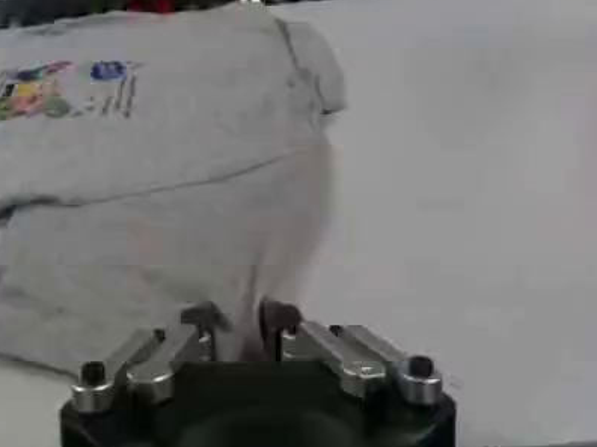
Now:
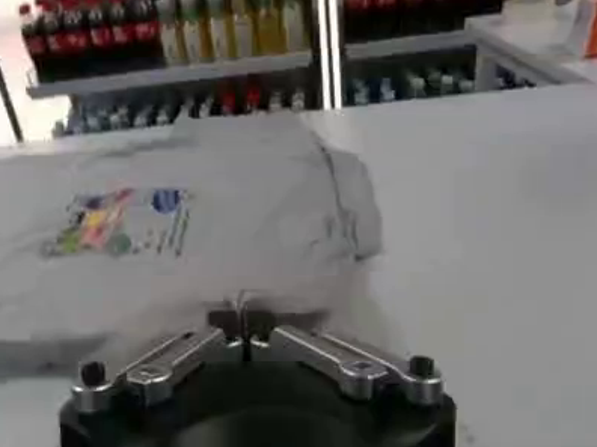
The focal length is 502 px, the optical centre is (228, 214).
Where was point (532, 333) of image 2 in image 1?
[505, 244]
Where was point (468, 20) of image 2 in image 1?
out of view
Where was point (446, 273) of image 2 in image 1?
[396, 178]
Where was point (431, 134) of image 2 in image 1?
[365, 31]
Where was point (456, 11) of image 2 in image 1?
out of view
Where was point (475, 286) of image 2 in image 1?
[431, 193]
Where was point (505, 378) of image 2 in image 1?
[480, 301]
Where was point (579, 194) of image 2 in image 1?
[533, 89]
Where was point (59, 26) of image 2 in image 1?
out of view
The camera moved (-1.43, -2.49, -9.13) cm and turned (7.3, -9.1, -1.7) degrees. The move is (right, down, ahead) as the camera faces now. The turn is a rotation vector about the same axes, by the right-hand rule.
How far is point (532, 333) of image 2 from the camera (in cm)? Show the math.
Match in image 1: (505, 244)
Lens distortion: small
Corrected for the turn = (505, 244) rotated by (-7.3, 9.1, 1.7) degrees = (624, 327)
Shift in x = 624 - 532 = 92 px
Pixels from centre = 624 - 228 = 396 px
Depth = (focal length · move right - pixels from centre · move ahead) / shift = (502 · (-1.43) - 396 · (-9.13)) / 92 = (-717.86 - (-3615.48)) / 92 = 2897.62 / 92 = 31.5 cm
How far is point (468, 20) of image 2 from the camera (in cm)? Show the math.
Match in image 1: out of view, so can't triangulate
Estimated depth ≈ 117.8 cm
